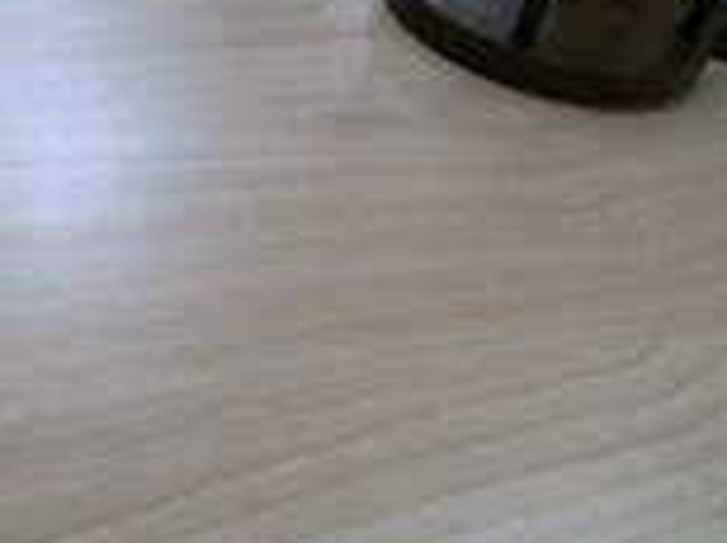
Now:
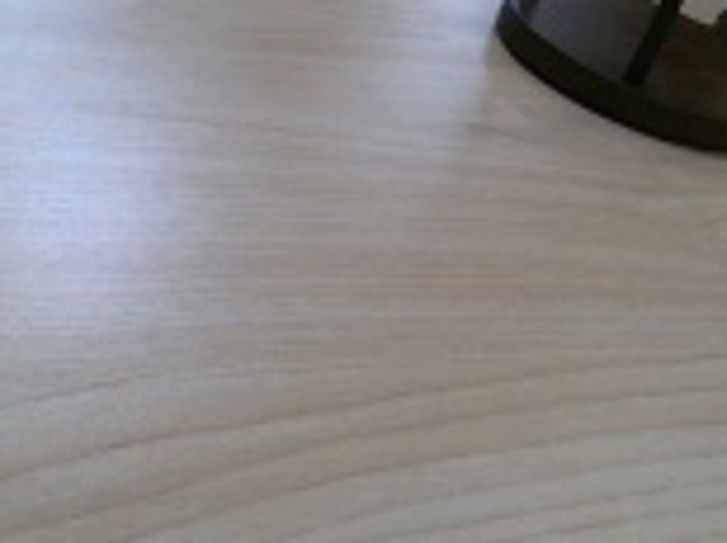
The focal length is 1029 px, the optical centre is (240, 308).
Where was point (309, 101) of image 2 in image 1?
[153, 116]
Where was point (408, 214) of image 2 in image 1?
[252, 246]
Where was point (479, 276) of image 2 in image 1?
[326, 312]
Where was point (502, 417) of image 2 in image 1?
[334, 493]
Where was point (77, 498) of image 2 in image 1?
out of view
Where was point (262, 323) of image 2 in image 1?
[65, 414]
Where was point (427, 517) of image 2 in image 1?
out of view
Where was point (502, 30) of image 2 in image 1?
out of view
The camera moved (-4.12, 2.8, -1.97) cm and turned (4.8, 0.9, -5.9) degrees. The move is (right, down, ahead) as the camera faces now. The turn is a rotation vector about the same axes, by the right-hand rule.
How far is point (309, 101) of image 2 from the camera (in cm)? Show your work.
Match in image 1: (153, 116)
Lens distortion: small
With the camera's turn undone = (153, 116) rotated by (-4.8, -0.9, 5.9) degrees = (153, 195)
Disparity in x = 153 - 309 = -156 px
Pixels from centre = 153 - 240 = -87 px
Depth = (focal length · move right - pixels from centre · move ahead) / disparity = (1029 · (-4.12) - (-87) · (-1.97)) / (-156) = (-4239.48 - 171.39) / (-156) = -4410.87 / (-156) = 28.3 cm
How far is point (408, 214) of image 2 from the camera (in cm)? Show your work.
Match in image 1: (252, 246)
Lens distortion: small
With the camera's turn undone = (252, 246) rotated by (-4.8, -0.9, 5.9) degrees = (238, 333)
Disparity in x = 238 - 408 = -170 px
Pixels from centre = 238 - 240 = -2 px
Depth = (focal length · move right - pixels from centre · move ahead) / disparity = (1029 · (-4.12) - (-2) · (-1.97)) / (-170) = (-4239.48 - 3.94) / (-170) = -4243.42 / (-170) = 25.0 cm
